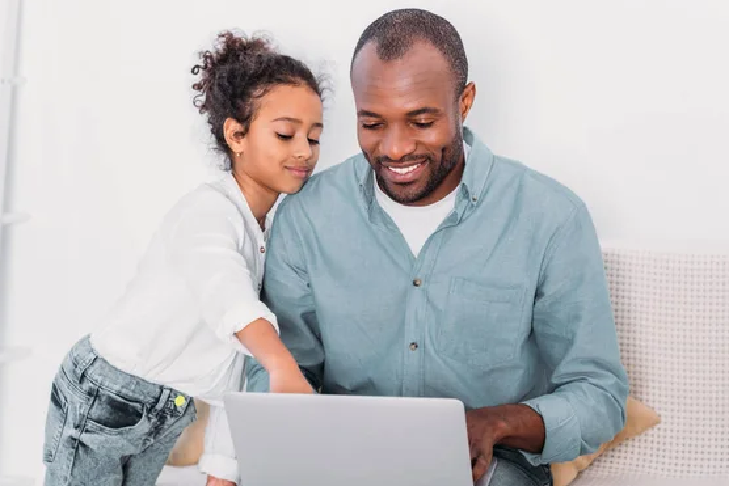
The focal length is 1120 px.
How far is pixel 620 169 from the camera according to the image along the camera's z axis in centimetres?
231

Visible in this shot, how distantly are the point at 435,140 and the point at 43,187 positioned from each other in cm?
116

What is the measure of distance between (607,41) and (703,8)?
0.20 m

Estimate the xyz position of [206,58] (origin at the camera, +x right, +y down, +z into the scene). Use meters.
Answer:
(-0.30, -0.35, 2.11)

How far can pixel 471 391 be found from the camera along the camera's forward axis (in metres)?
1.93

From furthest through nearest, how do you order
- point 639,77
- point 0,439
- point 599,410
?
point 0,439 > point 639,77 > point 599,410

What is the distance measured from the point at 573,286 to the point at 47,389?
140 centimetres

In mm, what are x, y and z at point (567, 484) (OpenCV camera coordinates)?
(359, 428, 1980)

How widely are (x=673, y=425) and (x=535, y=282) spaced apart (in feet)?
1.32

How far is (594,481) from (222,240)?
795 millimetres

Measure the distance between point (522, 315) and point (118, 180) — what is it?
1.08 metres

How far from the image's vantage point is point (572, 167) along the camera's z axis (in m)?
2.32

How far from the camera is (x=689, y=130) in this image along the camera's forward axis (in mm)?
2267

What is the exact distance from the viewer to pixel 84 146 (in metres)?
2.57

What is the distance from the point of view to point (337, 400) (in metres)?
1.46

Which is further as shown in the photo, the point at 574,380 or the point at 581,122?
the point at 581,122

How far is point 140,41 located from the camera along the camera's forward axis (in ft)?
8.25

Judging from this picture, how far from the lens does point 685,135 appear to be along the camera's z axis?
7.45 ft

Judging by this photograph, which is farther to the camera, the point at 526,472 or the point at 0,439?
the point at 0,439

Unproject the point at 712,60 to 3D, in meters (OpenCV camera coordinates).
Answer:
(0.70, -0.37, 2.23)

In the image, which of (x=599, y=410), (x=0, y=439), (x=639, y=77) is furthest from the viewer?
(x=0, y=439)

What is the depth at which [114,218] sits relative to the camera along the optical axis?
2.56 meters
